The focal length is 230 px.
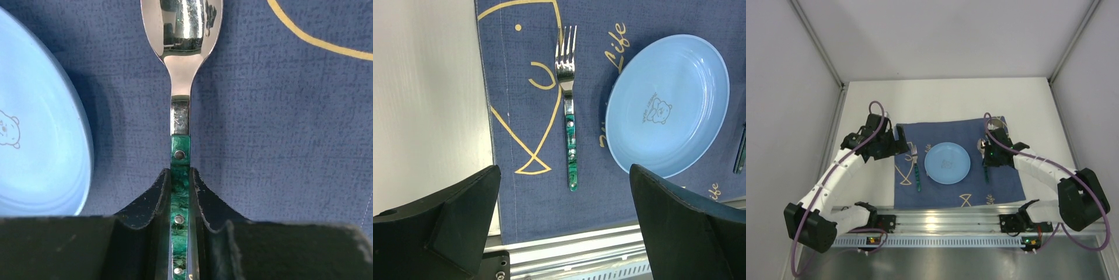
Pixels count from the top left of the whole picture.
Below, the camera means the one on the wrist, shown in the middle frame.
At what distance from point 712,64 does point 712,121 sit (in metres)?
0.086

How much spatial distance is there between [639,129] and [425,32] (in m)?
0.282

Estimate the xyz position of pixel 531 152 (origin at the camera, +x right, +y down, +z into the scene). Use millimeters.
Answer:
(-40, 15, 293)

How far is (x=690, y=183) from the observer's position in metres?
0.405

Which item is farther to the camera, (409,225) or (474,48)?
(474,48)

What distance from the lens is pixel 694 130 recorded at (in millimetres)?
355

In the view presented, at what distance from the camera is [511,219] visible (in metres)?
0.319

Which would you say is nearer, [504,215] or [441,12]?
[441,12]

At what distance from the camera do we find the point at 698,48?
292mm

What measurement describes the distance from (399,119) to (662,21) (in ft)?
1.081

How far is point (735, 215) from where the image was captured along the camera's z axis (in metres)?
0.067

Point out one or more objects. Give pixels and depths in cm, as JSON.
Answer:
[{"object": "light blue plate", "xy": [666, 105], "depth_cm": 32.8}, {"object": "green-handled fork", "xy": [570, 126], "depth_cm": 29.0}, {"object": "ribbed aluminium rail", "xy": [565, 257], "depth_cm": 38.0}]

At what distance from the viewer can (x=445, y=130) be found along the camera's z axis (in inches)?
10.09

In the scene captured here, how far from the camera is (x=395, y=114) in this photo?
23.6 cm

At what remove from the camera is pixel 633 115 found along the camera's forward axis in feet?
1.040

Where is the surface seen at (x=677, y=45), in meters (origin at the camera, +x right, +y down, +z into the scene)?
(0.145, -0.119, 0.285)

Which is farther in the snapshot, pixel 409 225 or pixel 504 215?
pixel 504 215

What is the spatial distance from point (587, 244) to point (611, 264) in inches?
3.19
